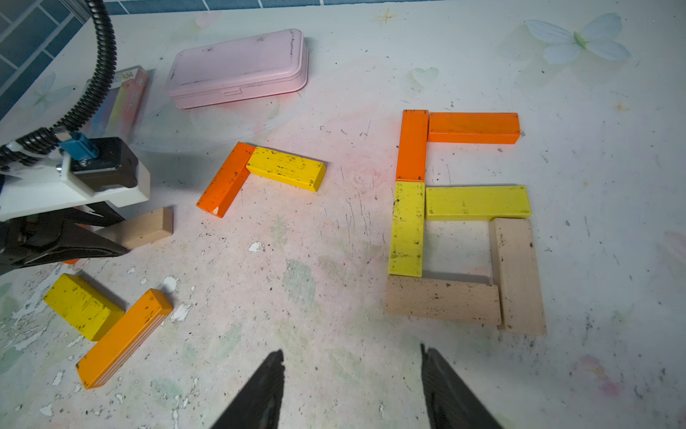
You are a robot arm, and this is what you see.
Prompt: Looking at the orange bar at (494, 128), how wide is it?
Response: I'd say 3.2 centimeters.

Prompt: Give the 3D distance separating the pink case at (258, 66) and the orange block at (108, 355).
Response: Approximately 34.2 centimeters.

Prompt: From this photo, how wide is the pink case?
Response: 8.6 centimeters wide.

Prompt: What's the orange block at (108, 355)'s width?
Response: I'd say 3.1 centimeters.

